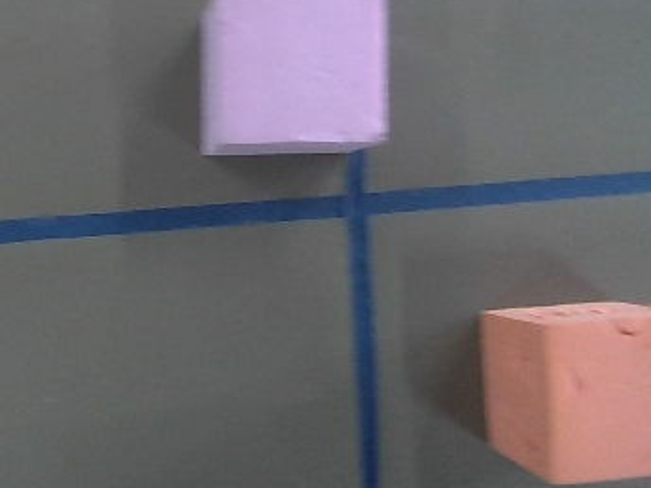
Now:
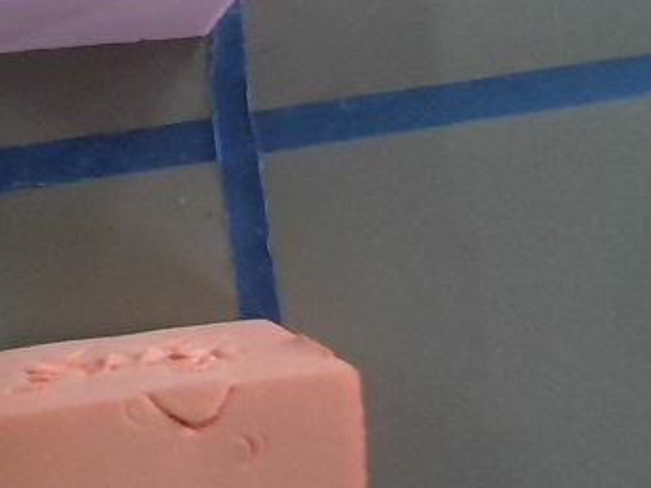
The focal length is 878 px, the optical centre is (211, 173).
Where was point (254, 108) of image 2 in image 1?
[367, 192]
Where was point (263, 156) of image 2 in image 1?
[370, 216]
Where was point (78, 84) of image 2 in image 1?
[280, 173]
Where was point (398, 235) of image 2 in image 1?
[438, 263]
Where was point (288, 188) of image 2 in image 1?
[382, 234]
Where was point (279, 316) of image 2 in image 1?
[373, 300]
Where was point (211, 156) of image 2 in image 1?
[342, 214]
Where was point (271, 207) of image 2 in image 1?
[373, 243]
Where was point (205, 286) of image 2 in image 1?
[336, 282]
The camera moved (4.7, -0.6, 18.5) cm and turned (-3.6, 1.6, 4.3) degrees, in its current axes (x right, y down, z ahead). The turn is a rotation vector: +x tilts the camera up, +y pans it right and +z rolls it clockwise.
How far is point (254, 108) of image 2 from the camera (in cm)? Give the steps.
Same point in image 1: (367, 192)
Lens distortion: small
With the camera's turn undone = (367, 192) rotated by (3.6, -1.6, -4.3) degrees = (341, 126)
Parallax in x = 341 - 254 = 87 px
Pixels from centre = 341 - 211 = 130 px
Depth = (focal length · move right - pixels from centre · move ahead) / parallax = (878 · 4.7 - 130 · 18.5) / 87 = (4126.6 - 2405) / 87 = 1721.6 / 87 = 19.8 cm
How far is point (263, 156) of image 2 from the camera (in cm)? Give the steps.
Same point in image 1: (370, 216)
Lens distortion: small
With the camera's turn undone = (370, 216) rotated by (3.6, -1.6, -4.3) degrees = (345, 150)
Parallax in x = 345 - 263 = 82 px
Pixels from centre = 345 - 211 = 134 px
Depth = (focal length · move right - pixels from centre · move ahead) / parallax = (878 · 4.7 - 134 · 18.5) / 82 = (4126.6 - 2479) / 82 = 1647.6 / 82 = 20.1 cm
